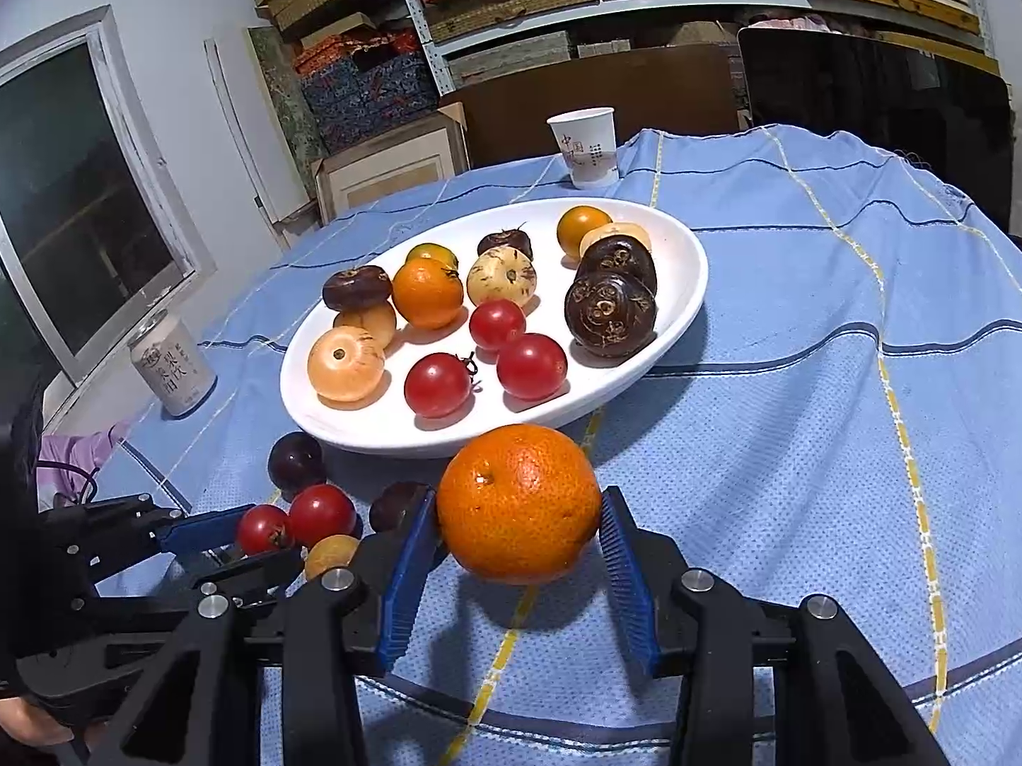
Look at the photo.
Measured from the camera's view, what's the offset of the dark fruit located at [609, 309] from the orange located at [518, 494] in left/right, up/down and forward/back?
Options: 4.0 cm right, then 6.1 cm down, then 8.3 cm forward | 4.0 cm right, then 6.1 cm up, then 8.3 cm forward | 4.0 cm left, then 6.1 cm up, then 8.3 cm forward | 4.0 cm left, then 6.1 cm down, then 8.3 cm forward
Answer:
4.0 cm right, then 6.1 cm up, then 8.3 cm forward
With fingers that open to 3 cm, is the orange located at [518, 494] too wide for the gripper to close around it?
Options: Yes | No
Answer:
Yes
